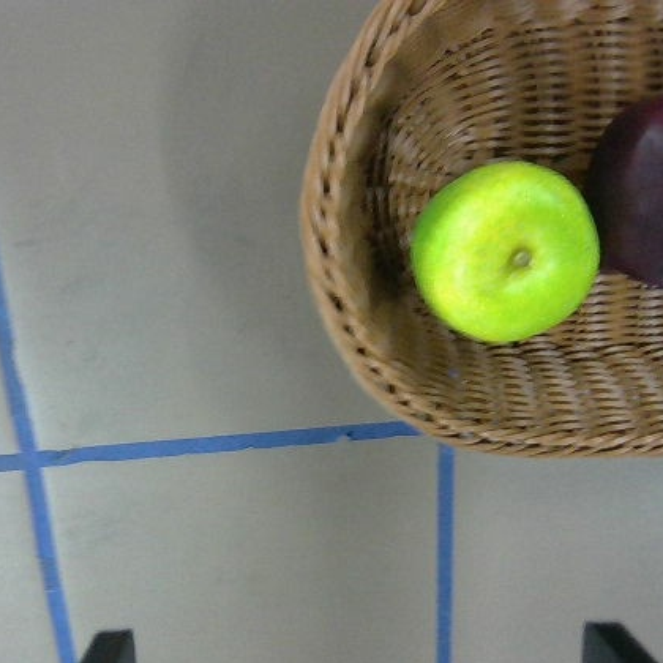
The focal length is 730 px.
The true width of the green apple is 3.2 inches.
Going straight from the green apple seen at column 507, row 250 to the basket seen at column 344, row 300 covers 2.9 inches.
In camera coordinates, the green apple has a depth of 12.5 inches.
The z-distance from the camera to the basket is 12.8 inches.
